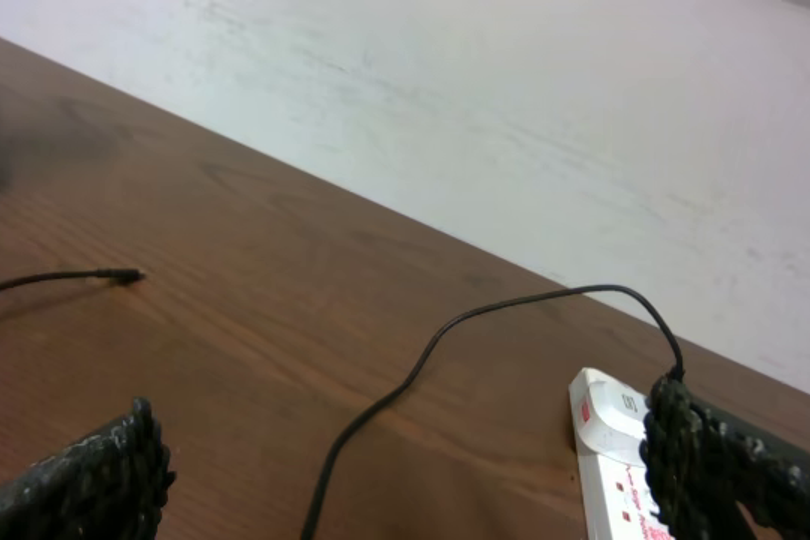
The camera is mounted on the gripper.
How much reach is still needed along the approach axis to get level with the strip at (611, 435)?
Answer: about 17.7 centimetres
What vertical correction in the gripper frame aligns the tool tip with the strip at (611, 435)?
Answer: down: 16.5 centimetres
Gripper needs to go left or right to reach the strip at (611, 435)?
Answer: right
